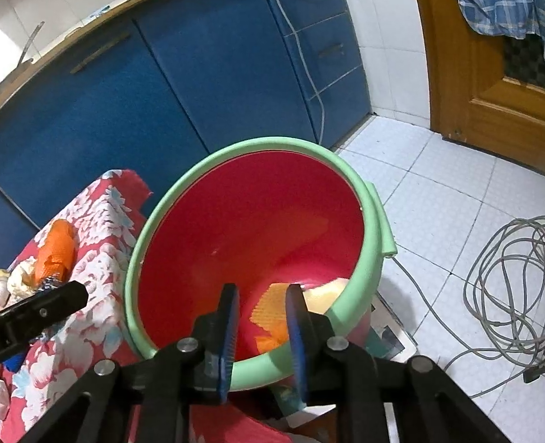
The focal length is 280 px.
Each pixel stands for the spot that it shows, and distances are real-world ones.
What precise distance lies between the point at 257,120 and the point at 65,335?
28.67 inches

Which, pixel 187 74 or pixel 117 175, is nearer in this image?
pixel 117 175

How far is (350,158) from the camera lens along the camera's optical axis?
1038 mm

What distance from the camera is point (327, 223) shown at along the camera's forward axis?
1.094 feet

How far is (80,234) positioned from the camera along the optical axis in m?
0.306

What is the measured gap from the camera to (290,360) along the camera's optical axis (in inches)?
5.68

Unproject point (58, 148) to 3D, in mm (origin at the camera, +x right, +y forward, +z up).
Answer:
(-460, 451, 159)

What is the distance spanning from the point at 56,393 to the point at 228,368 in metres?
0.224

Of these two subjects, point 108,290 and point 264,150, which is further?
point 264,150

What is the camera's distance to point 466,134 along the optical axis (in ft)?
2.665

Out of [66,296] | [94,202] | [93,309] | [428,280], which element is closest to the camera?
[66,296]

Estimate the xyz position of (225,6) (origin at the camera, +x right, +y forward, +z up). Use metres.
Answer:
(-0.114, 0.548, 0.556)

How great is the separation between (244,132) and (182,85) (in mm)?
236

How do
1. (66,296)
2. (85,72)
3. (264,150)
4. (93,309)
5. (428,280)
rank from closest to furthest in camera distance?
(66,296)
(93,309)
(264,150)
(85,72)
(428,280)

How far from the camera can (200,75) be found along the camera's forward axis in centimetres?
60.5

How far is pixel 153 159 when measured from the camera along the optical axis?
622mm

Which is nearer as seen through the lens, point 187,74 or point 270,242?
point 270,242

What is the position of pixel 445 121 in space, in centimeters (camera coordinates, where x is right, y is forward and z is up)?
(65.4, 84.3, 37.5)

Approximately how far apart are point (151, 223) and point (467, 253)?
775 millimetres

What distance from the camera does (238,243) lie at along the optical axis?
0.381m

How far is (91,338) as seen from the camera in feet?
0.608

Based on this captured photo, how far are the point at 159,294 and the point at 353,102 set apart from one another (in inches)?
41.38

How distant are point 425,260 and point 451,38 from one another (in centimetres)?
70.0
